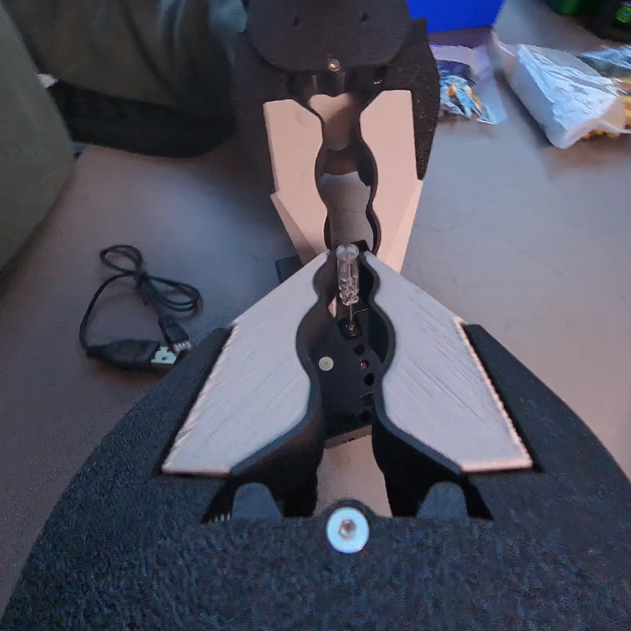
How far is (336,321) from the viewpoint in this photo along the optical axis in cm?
19.3

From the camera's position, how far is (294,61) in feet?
0.515

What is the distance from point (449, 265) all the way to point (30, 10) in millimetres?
359

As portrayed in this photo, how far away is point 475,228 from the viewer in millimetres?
252

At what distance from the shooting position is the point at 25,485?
19.1cm

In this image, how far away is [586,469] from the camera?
0.199 feet

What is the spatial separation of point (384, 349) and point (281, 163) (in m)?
0.106

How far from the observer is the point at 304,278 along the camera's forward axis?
0.116m

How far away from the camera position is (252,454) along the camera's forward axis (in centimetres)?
6.9

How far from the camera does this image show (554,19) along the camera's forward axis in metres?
0.405

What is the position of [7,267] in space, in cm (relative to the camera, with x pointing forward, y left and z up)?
(25.5, 19.1, 3.2)

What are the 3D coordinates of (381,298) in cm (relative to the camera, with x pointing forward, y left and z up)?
(10.6, -2.0, 0.5)

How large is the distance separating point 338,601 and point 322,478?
5.58 inches

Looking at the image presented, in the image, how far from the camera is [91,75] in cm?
30.1

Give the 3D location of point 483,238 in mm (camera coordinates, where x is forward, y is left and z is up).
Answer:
(247, -121, 55)
